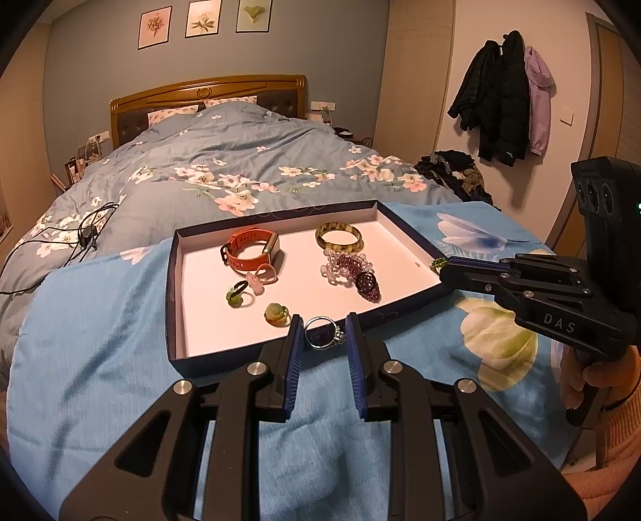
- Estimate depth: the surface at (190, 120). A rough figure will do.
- 139 cm
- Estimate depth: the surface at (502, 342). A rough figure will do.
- 21 cm
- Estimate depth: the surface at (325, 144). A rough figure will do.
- 110 cm
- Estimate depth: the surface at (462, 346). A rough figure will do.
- 21 cm
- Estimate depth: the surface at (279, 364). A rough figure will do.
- 9 cm
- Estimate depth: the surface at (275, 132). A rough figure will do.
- 120 cm
